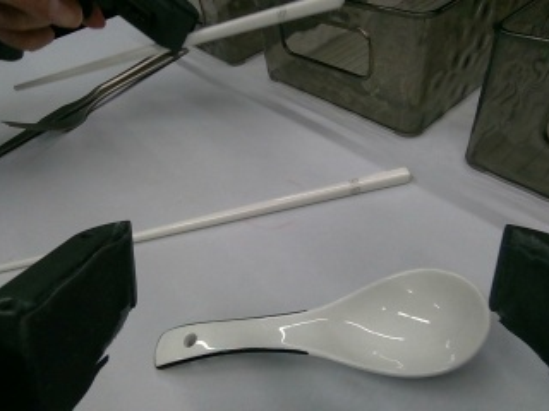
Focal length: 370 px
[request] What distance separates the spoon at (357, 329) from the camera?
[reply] Roughly 0.151 meters from the viewpoint.
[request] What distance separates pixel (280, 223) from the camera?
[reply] Roughly 0.205 meters from the viewpoint.
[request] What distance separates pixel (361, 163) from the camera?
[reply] Roughly 0.225 meters from the viewpoint.
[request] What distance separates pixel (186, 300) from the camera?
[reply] Roughly 0.182 meters from the viewpoint.
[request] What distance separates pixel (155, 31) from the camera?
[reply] Roughly 0.214 meters from the viewpoint.
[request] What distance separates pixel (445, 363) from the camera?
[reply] Roughly 0.128 meters from the viewpoint.
